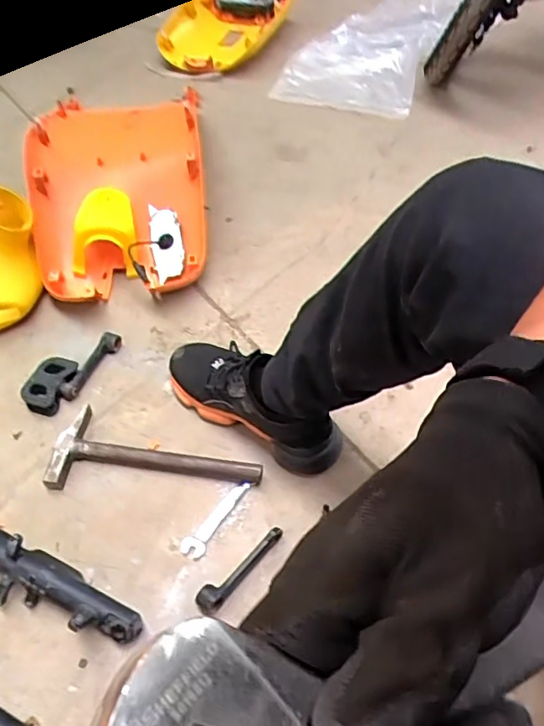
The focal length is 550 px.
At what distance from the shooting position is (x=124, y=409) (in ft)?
2.662

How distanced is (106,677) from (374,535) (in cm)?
56.0

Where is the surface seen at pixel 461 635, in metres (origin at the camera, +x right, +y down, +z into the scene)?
(0.050, 0.072, 0.145)

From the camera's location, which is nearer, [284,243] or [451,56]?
[284,243]

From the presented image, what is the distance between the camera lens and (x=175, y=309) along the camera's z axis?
0.945 metres

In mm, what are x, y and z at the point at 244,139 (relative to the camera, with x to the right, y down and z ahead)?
(-60, -490, 1218)

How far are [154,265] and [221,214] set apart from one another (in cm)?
19.9

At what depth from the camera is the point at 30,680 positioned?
1.950 feet

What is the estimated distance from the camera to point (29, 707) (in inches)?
22.78

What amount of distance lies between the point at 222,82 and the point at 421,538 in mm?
1481

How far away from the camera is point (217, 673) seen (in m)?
0.135

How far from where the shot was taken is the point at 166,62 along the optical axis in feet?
5.000

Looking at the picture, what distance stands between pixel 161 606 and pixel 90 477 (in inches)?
7.97

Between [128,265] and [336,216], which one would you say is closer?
[128,265]

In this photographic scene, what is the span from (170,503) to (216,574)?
0.113 meters

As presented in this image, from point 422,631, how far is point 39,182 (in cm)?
103.4

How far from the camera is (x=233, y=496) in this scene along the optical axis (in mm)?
711

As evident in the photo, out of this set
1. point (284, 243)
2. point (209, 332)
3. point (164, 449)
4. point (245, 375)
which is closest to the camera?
point (245, 375)

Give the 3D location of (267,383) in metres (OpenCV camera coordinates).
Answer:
(-0.005, 0.024, 0.648)

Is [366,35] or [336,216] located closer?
[336,216]

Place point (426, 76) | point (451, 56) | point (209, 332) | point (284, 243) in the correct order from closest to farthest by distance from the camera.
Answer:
point (209, 332)
point (284, 243)
point (451, 56)
point (426, 76)

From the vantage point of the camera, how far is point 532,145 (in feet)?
4.072

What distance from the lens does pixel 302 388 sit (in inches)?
22.94
